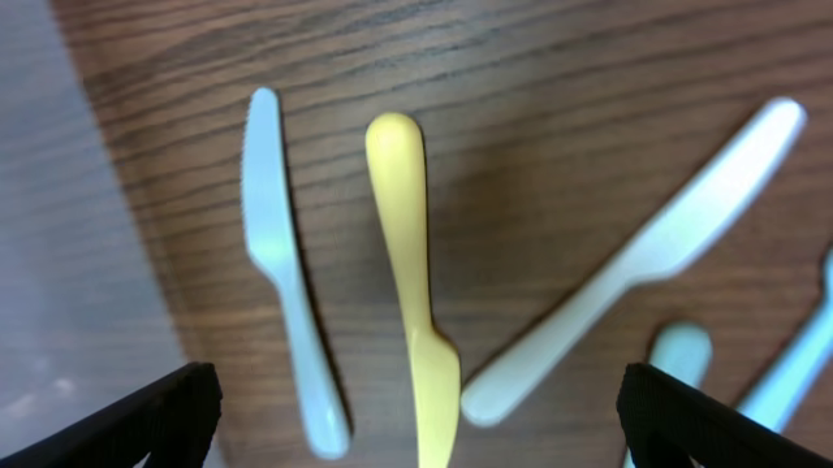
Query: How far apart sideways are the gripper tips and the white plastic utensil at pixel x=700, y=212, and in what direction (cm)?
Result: 11.4 centimetres to the right
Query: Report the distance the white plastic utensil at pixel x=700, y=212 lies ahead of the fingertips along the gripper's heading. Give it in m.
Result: 0.084 metres
